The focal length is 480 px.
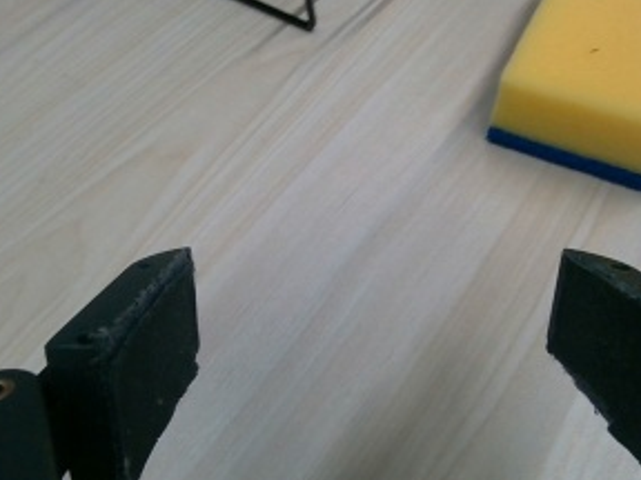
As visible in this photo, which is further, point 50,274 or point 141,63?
point 141,63

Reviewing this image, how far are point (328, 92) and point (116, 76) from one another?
0.111 m

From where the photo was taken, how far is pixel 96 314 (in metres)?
0.071

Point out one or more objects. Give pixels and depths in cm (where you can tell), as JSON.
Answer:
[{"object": "black wire rack", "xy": [265, 3]}, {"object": "blue underside", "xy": [577, 163], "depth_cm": 18.6}]

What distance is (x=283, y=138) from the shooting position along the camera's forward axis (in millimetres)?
216

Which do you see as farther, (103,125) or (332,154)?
(103,125)

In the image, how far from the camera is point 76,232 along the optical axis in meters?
0.204

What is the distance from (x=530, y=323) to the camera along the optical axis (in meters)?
0.162

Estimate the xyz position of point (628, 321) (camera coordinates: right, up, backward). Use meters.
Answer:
(0.049, -0.013, -0.075)

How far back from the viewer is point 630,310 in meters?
0.075

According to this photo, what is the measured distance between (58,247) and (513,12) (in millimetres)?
239

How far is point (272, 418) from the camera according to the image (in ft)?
0.516

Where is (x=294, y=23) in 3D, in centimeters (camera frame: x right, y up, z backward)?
(-1.3, 11.3, -25.3)

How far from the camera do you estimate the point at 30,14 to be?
28.6 centimetres

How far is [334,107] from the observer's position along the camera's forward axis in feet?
0.727

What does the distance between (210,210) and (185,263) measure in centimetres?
11.4

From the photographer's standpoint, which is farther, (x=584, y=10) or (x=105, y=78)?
(x=105, y=78)

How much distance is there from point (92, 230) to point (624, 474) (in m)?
0.209
